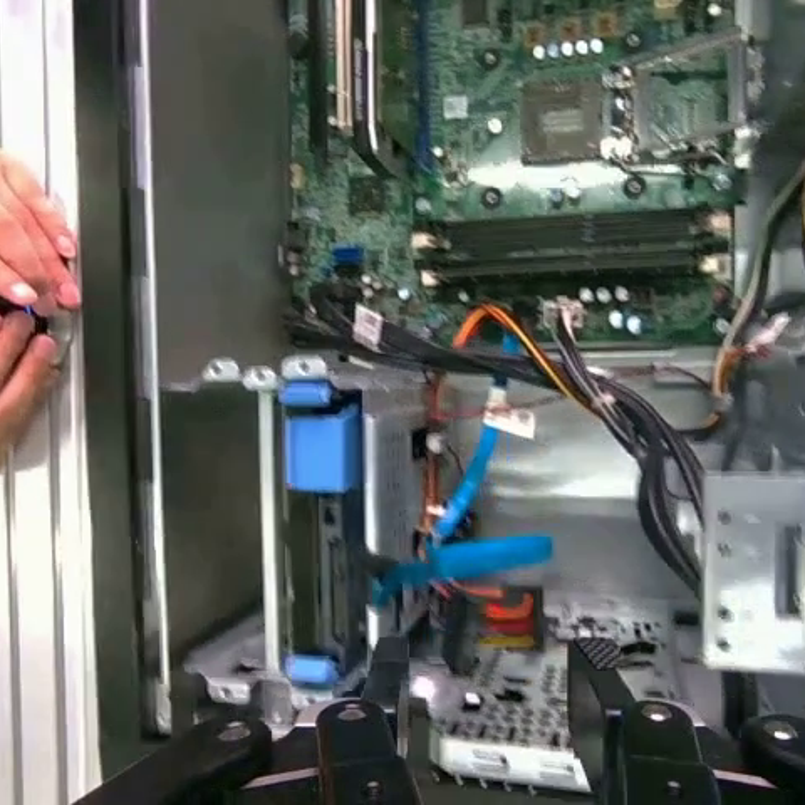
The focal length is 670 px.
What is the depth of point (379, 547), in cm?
25.6
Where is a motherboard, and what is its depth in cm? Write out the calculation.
Position in the image: (532, 158)
Opposite edges: (292, 166), (740, 175)
Apparent size = √((740 - 292)² + (175 - 166)²) = 448 px
Physical size ≈ 24.9 cm
Depth = focal length × physical size / apparent size = 670 × 24.9 / 448 = 37.2 cm
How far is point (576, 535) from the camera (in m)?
0.38
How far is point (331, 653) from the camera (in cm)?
25.1
